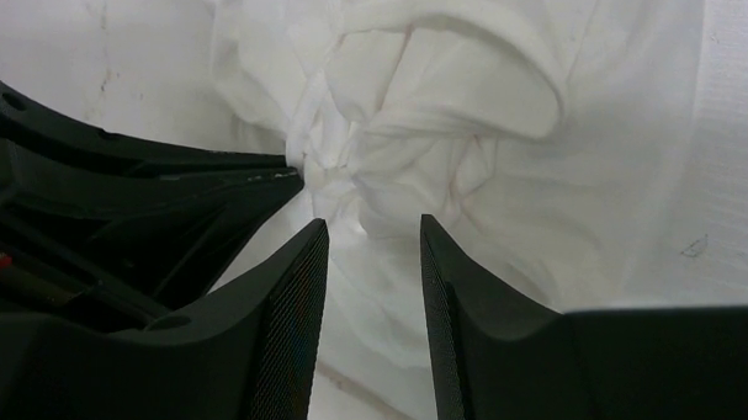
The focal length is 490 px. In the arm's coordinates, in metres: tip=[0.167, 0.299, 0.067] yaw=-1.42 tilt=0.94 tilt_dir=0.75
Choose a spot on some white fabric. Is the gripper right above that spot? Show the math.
White fabric: pixel (371, 46)
Spot straight below the gripper: (450, 200)
Error right in the image ≈ -0.021 m
Error up in the image ≈ 0.058 m
Image right, in the arm's axes = (cos(yaw), sin(yaw)) = (cos(-1.42), sin(-1.42)) = (0.150, -0.989)
Image up, in the arm's axes = (-sin(yaw), cos(yaw)) = (0.989, 0.150)
Move = error right · image right + error up · image up = -0.021 · (0.150, -0.989) + 0.058 · (0.989, 0.150) = (0.054, 0.029) m
Goal = tip + move = (0.167, 0.299) + (0.054, 0.029) = (0.221, 0.328) m
Distance to move = √(0.054² + 0.029²) = 0.061 m
Lined up (within 0.02 m)? 0.061 ≥ 0.02, so no
